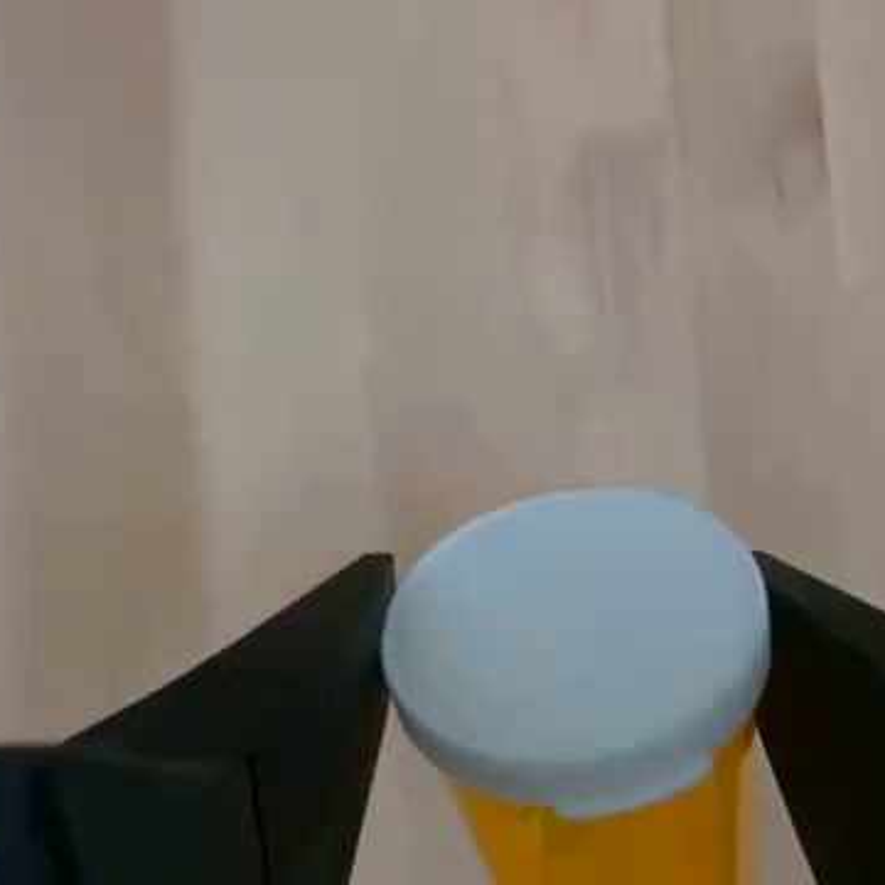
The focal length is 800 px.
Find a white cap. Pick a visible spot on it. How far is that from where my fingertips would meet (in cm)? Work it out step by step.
Where the fingertips would meet: at (559, 578), depth ≈ 10.9 cm
White cap: at (578, 650), depth ≈ 8.2 cm
Ahead = object depth - fingertip depth = 8.2 - 10.9 = -2.7 cm
Right of the fingertips ≈ -0.1 cm
Down from the fingertips ≈ 0.3 cm
Straight-line distance = √(ahead² + right² + down²) = √((-2.7)² + (-0.1)² + 0.3²) = 2.7 cm
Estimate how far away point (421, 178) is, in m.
0.22
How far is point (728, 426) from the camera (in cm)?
22.9
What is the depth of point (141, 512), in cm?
20.6
